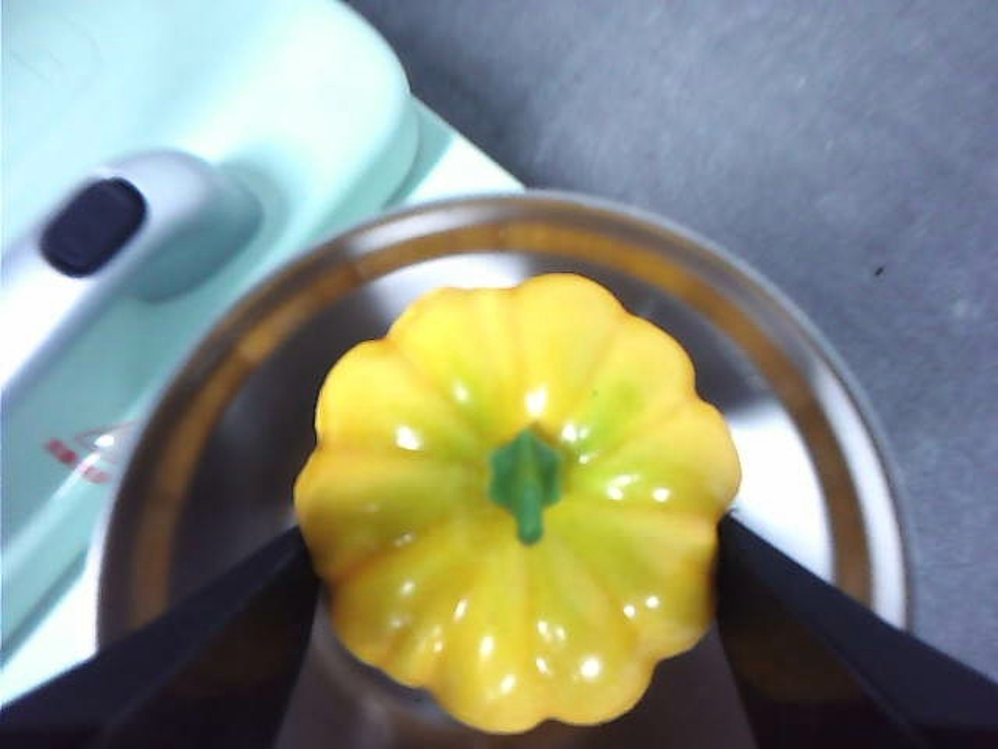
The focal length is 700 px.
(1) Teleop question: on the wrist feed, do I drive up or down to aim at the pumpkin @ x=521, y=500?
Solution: up
